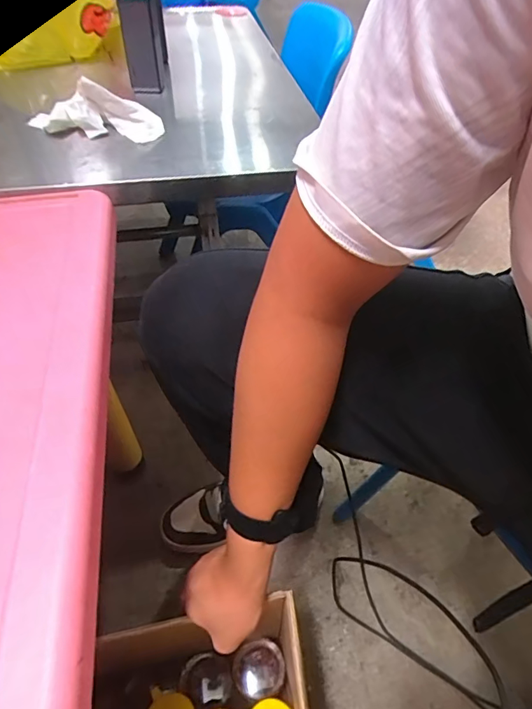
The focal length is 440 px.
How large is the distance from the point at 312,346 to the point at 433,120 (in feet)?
0.52

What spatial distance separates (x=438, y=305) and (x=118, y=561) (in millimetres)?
648

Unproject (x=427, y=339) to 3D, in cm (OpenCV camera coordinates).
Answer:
(14.9, -1.4, 40.4)

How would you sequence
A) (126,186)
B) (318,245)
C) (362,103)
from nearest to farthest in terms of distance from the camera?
(362,103), (318,245), (126,186)

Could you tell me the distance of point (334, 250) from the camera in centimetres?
26.8

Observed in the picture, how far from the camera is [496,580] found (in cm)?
73.1

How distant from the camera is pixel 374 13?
0.682 ft

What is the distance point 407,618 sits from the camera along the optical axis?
70.3 cm

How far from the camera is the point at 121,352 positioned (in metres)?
1.05

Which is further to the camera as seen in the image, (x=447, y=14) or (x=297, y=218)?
(x=297, y=218)

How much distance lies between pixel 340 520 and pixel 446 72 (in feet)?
2.45

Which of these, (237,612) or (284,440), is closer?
(284,440)

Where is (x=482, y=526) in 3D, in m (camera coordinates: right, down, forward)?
(0.200, 0.158, 0.404)

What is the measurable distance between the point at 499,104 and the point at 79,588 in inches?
12.90

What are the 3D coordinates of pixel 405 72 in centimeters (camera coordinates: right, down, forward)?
(6.3, -12.8, 19.8)

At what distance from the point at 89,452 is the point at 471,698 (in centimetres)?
67.8

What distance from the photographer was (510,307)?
1.321 ft

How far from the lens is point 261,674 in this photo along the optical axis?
630mm

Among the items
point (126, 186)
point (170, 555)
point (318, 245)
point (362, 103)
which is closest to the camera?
point (362, 103)

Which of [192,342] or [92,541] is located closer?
[92,541]

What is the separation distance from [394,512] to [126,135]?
773mm

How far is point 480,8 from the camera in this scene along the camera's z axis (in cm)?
17.2

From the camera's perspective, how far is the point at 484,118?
0.20 meters
